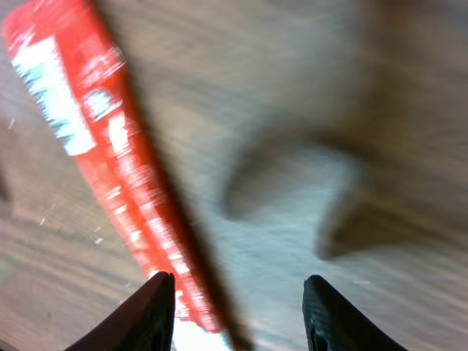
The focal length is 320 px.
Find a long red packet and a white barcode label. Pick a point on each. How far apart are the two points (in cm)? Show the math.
Long red packet: at (63, 52), depth ~ 8.8 cm
White barcode label: at (37, 63), depth ~ 9.1 cm
Difference across the image ~ 1.0 cm
Depth difference = 9.1 - 8.8 = 0.3 cm
Distance = sqrt(difference across the image**2 + depth difference**2) = sqrt(1.0**2 + 0.3**2) = 1.0 cm
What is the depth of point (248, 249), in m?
0.112
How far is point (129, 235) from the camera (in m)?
0.116
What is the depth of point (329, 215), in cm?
9.4
